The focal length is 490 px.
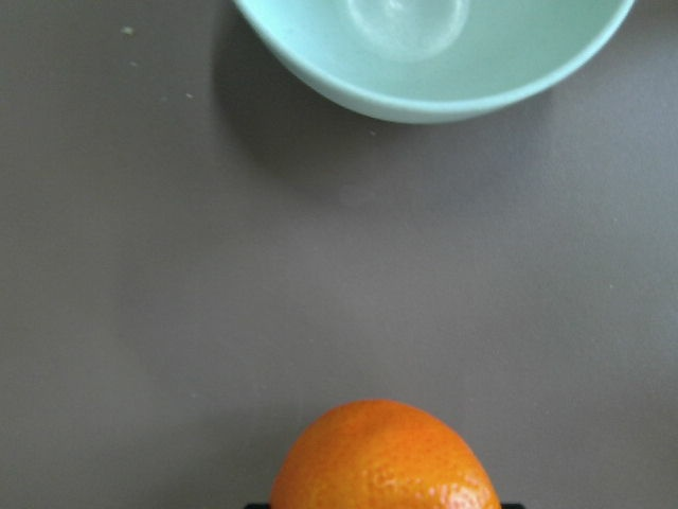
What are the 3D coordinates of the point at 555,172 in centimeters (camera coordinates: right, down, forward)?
(8.7, -3.3, 19.8)

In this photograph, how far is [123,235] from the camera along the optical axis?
19.0 centimetres

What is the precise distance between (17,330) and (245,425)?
94 millimetres

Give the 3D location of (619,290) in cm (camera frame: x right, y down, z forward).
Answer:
(11.2, 1.5, 19.6)

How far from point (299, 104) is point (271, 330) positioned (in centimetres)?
9.0

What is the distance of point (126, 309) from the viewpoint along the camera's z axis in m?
0.19

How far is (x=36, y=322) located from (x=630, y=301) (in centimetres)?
23.2

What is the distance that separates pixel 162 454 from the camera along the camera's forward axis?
7.26 inches

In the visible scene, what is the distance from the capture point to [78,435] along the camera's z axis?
0.18 m

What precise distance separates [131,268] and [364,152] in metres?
0.10

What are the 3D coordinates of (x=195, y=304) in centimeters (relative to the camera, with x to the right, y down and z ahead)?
(-5.6, 2.0, 18.9)

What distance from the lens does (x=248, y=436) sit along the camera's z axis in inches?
7.32

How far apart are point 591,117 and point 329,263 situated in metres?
0.12

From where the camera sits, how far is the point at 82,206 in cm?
19.0

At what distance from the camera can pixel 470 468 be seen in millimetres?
129

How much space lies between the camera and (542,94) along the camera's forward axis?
0.658ft

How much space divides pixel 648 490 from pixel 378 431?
0.13 meters

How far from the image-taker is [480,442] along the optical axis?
0.621ft
